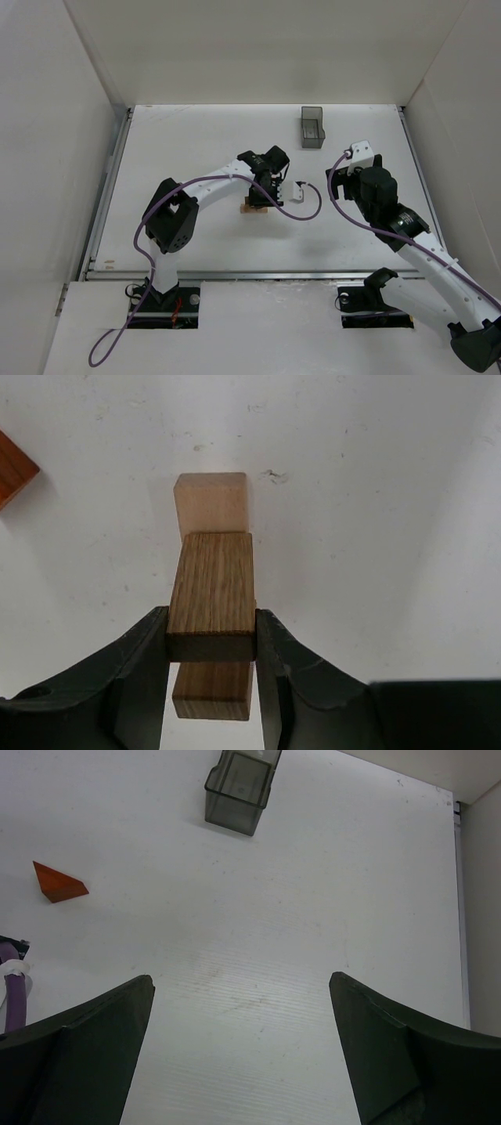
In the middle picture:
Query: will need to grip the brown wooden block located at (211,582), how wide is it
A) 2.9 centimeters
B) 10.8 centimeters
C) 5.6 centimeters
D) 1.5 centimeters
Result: A
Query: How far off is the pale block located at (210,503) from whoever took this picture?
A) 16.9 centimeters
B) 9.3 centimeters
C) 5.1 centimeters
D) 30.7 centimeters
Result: A
